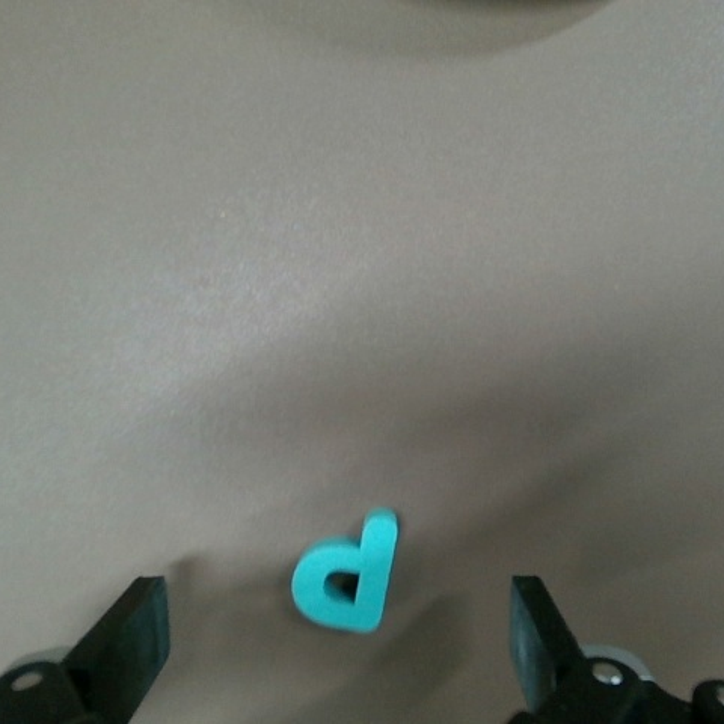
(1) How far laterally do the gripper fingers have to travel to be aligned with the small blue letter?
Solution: left 0.5 centimeters
